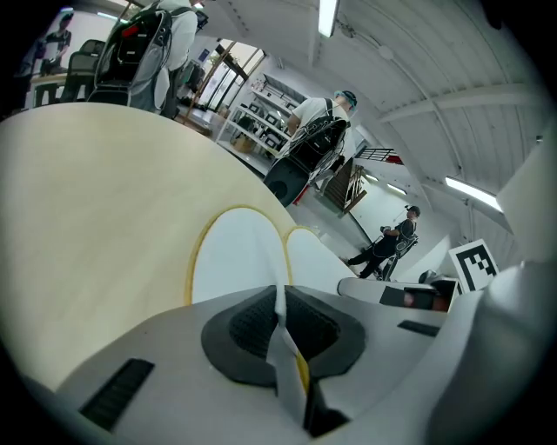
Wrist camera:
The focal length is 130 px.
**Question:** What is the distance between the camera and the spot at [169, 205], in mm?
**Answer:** It's roughly 148 millimeters from the lens.

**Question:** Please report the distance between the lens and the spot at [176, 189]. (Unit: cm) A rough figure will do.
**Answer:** Roughly 17 centimeters from the viewpoint.

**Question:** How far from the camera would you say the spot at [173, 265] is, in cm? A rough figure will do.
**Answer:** 11 centimeters from the camera.

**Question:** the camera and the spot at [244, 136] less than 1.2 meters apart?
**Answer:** no

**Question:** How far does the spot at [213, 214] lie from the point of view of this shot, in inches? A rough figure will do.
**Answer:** Close to 7 inches.

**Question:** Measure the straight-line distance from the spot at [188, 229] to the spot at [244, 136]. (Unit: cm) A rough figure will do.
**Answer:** Approximately 307 centimeters.

